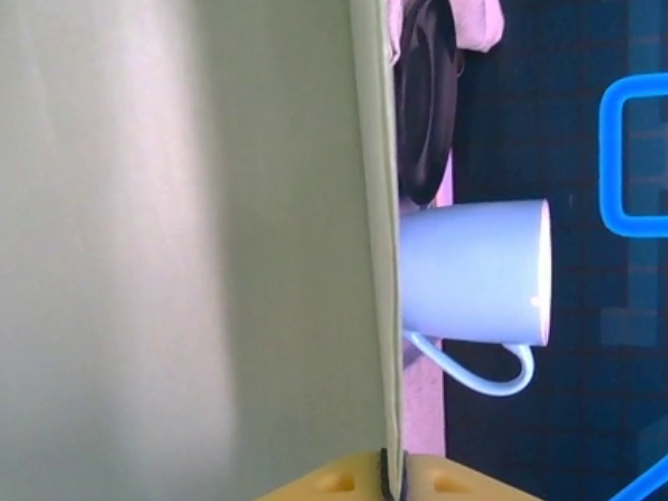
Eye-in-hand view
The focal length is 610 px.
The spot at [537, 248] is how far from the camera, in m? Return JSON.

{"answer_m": 0.305}

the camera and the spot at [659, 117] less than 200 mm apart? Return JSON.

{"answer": false}

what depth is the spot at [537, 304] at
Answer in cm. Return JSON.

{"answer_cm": 30.4}

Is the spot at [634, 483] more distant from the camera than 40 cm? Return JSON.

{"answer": true}

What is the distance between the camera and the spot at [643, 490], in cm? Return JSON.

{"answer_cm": 51.4}

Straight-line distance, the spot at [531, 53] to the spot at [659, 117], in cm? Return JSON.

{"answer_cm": 11.8}

